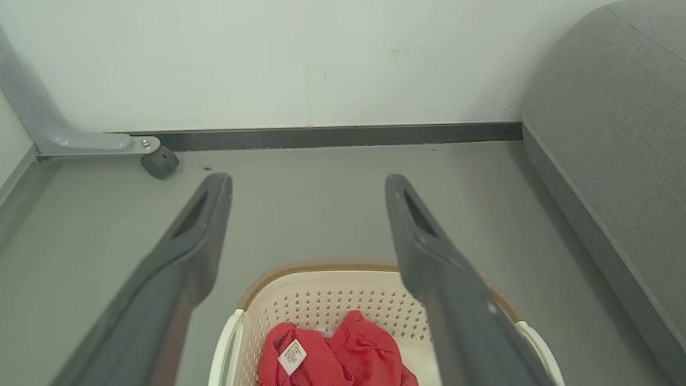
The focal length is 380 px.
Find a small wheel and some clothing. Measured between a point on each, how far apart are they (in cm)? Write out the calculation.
Small wheel: at (160, 161), depth ≈ 67.5 cm
Clothing: at (354, 380), depth ≈ 41.4 cm
Offset in the image plane ≈ 39.6 cm
Depth offset = 67.5 - 41.4 = 26.1 cm
Distance = sqrt(offset in the image plane^2 + depth offset^2) = sqrt(39.6^2 + 26.1^2) = 47.4 cm
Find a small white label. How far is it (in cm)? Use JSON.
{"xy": [294, 354], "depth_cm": 44.9}
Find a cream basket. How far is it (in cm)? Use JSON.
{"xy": [305, 295], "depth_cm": 44.5}
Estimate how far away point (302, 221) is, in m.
0.64
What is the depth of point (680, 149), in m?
0.41
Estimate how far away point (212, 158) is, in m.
0.74
